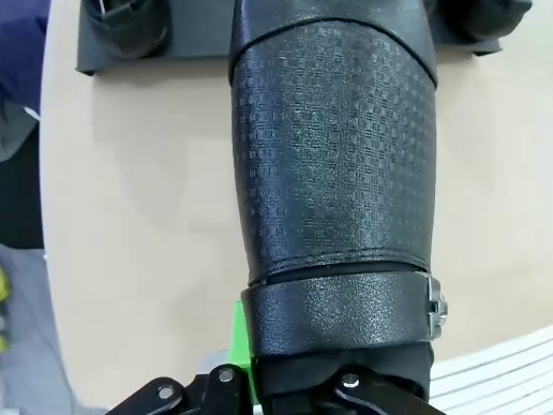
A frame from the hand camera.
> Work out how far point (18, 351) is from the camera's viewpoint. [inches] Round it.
Close to 48 inches.
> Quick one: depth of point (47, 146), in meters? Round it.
Estimated at 0.39 meters.
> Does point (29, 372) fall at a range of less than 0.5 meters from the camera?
no
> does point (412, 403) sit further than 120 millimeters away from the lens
no
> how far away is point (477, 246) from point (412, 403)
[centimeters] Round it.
Best guess: 38 centimeters.
